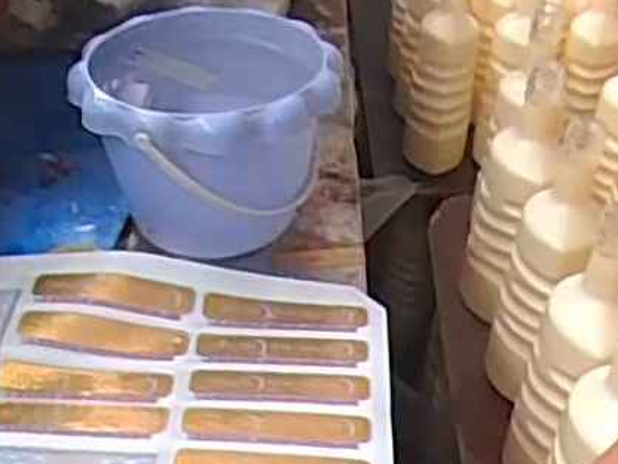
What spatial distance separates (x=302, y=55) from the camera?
595mm

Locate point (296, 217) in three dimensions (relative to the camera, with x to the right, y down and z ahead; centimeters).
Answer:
(-0.8, -0.9, 62.5)

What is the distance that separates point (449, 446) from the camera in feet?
3.46

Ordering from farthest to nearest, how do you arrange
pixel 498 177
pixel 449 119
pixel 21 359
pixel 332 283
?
pixel 449 119 → pixel 498 177 → pixel 332 283 → pixel 21 359

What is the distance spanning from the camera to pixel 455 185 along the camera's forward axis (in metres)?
1.21

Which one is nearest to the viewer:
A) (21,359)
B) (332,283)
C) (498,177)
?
(21,359)

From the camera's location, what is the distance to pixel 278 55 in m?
0.61

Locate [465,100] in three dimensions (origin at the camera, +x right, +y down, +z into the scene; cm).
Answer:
(19.5, -16.4, 123.4)

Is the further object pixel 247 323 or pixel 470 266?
pixel 470 266

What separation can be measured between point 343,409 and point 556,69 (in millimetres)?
468

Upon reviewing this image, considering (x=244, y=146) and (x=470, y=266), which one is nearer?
(x=244, y=146)

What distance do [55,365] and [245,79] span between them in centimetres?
22.1

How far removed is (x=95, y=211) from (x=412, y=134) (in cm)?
64.7

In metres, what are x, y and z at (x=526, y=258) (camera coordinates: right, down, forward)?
(0.178, 0.022, 0.812)

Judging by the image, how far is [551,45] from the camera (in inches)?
40.00

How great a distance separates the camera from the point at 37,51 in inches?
31.43

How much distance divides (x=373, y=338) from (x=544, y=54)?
583 millimetres

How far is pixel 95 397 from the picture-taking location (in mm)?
493

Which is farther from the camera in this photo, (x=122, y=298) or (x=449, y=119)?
(x=449, y=119)

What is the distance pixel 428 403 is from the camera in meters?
1.06

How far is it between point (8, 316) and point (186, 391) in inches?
4.47

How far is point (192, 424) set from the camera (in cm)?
48.1
